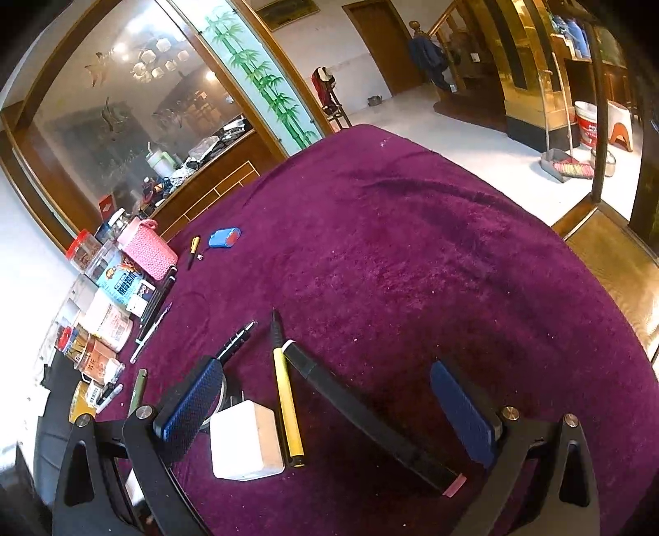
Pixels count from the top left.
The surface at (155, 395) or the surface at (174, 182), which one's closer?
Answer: The surface at (155, 395).
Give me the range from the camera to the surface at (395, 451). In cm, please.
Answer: 9.9 centimetres.
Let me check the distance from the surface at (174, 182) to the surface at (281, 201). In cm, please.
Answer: 93.5 centimetres.
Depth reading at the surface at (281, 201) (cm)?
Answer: 38.9 centimetres.
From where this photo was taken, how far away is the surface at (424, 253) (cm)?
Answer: 18.5 centimetres.
